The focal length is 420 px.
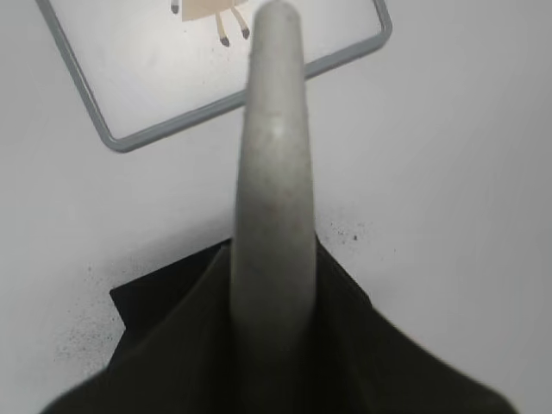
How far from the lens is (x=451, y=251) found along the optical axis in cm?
34.3

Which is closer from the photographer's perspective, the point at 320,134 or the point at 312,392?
the point at 312,392

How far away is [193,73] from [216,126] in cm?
3.9

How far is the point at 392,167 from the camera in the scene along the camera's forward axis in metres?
0.328

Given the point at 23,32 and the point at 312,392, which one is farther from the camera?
the point at 23,32

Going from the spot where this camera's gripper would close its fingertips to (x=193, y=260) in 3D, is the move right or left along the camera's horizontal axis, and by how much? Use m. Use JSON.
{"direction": "left", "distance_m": 0.062}

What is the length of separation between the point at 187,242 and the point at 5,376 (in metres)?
0.166

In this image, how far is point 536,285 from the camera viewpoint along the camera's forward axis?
35.5 centimetres

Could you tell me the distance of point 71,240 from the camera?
12.10 inches

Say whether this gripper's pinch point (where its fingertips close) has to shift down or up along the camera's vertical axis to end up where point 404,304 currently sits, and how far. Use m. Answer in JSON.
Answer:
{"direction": "down", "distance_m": 0.067}

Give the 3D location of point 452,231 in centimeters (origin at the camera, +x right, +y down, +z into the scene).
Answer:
(14.0, 3.2, 34.1)

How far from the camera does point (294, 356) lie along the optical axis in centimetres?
8.6

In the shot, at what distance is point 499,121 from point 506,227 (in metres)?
0.086

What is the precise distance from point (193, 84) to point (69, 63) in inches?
3.28

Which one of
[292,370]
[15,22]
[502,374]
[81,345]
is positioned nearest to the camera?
[292,370]

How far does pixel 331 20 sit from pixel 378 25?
3.5 centimetres

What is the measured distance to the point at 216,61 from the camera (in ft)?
0.979

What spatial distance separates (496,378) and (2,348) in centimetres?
39.3

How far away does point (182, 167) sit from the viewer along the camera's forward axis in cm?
31.0

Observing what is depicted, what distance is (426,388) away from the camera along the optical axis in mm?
59

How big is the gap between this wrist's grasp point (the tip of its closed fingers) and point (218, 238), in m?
0.204

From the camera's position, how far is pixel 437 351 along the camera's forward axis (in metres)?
0.353

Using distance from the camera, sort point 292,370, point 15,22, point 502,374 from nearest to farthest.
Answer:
point 292,370 → point 15,22 → point 502,374

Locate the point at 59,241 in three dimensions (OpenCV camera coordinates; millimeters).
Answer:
(-157, 36, 306)

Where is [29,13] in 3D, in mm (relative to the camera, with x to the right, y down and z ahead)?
(-165, -119, 284)

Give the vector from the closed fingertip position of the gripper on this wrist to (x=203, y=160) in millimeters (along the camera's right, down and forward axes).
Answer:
(-53, -48, 190)
